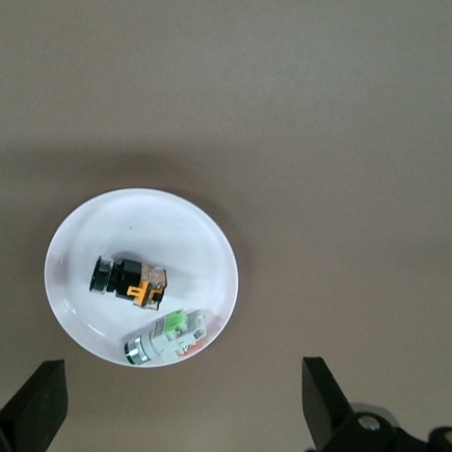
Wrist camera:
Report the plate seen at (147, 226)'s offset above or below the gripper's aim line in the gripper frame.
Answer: 0.03m up.
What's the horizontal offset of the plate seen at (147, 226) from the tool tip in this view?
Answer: 0.05m to the left.
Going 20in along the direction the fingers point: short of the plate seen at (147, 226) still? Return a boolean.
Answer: False
